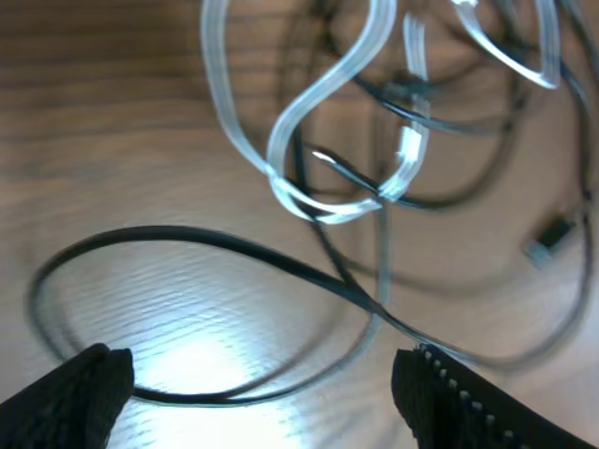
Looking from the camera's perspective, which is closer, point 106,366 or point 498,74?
point 106,366

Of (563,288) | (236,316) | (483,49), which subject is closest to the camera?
(236,316)

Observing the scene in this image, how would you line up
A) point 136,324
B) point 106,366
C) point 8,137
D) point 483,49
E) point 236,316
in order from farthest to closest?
point 483,49
point 236,316
point 136,324
point 8,137
point 106,366

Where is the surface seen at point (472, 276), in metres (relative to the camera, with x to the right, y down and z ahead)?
(0.117, 0.036, 0.287)

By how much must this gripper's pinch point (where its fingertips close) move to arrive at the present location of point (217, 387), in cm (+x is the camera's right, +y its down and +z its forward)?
(-3.7, 5.7, 12.7)

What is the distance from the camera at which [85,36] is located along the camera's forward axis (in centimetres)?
18.1

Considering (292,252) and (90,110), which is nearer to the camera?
(90,110)

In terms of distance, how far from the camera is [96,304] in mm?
193

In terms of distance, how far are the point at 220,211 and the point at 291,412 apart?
12.8cm

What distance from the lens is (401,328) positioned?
267 millimetres

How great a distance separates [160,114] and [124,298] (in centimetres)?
9.5

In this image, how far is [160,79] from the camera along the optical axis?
0.196 metres

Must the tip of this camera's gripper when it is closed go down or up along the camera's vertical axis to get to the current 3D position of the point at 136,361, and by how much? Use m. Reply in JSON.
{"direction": "down", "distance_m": 0.037}

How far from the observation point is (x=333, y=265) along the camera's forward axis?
0.800 feet

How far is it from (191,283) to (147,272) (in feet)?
0.077

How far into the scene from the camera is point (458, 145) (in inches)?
10.76

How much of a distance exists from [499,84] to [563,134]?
7.0cm

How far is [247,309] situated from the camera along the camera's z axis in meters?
0.225

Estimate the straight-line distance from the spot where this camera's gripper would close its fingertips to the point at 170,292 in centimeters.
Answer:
12.7

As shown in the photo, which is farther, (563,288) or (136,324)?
(563,288)

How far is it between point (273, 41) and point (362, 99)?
0.061 meters

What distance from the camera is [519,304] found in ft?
1.011

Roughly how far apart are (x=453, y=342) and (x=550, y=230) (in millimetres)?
114

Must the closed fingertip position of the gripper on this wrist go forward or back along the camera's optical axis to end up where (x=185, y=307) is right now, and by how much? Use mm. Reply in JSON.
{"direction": "forward", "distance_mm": 116}

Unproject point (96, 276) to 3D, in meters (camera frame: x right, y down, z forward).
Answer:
(-0.100, 0.026, 0.192)

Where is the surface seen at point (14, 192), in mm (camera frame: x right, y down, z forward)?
(-131, -15, 174)

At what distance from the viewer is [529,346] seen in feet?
1.038
